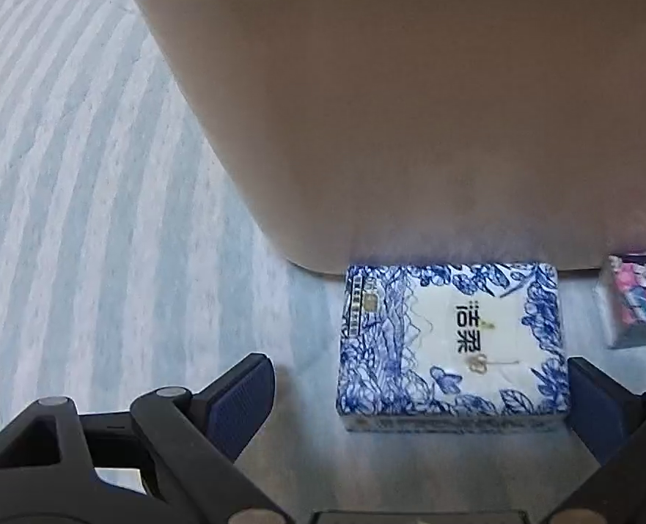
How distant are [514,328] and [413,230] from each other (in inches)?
1.52

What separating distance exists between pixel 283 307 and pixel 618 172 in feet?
0.37

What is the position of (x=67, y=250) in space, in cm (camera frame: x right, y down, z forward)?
(-10.5, -0.4, 20.7)

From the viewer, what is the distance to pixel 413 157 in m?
0.12

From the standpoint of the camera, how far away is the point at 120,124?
240 millimetres

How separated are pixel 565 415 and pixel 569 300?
0.04 meters

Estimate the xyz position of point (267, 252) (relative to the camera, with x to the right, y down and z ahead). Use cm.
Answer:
(-2.0, -0.3, 19.2)

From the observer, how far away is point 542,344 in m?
0.14

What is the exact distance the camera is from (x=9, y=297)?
201 mm

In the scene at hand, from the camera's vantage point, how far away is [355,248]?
158 millimetres

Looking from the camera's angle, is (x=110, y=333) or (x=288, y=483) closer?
(x=288, y=483)

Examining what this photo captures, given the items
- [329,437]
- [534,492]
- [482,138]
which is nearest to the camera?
[482,138]

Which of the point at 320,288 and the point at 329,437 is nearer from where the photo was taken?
the point at 329,437

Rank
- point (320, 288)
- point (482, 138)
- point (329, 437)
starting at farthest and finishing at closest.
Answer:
1. point (320, 288)
2. point (329, 437)
3. point (482, 138)

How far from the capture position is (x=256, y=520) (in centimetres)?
6.5

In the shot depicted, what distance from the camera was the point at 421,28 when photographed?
86 millimetres

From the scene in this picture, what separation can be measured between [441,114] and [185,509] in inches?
3.35

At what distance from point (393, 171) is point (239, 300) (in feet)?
0.27

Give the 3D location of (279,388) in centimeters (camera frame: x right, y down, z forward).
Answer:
(-1.4, 3.9, 16.7)

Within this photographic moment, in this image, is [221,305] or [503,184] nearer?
[503,184]

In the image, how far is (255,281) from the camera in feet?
0.61

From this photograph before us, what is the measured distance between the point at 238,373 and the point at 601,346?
10.8 centimetres

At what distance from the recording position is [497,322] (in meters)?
0.14
